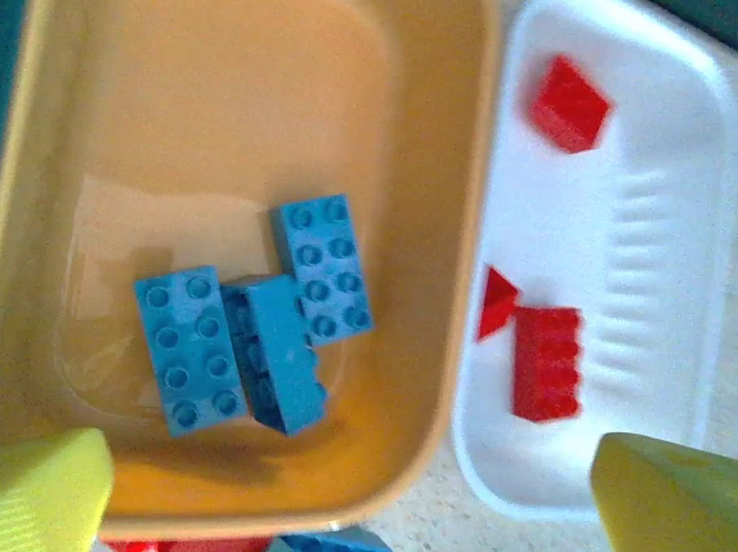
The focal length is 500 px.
need width of the blue brick at <180, 303>
Use millimeters. No need to be exact. Digits only.
Answer: 30
Length of the blue brick at <180, 303> (longest side) (millimeters)? No need to be exact. Digits only.
Answer: 62
Compute the norm of the vector from the yellow tub at <192, 99> to the blue brick at <180, 303>. Use millimeters. No need to be exact. Digits only.
Answer: 89
Give the depth of the yellow tub at <192, 99> relative to the camera. Use millimeters. No need to be exact. Digits only.
Answer: 217
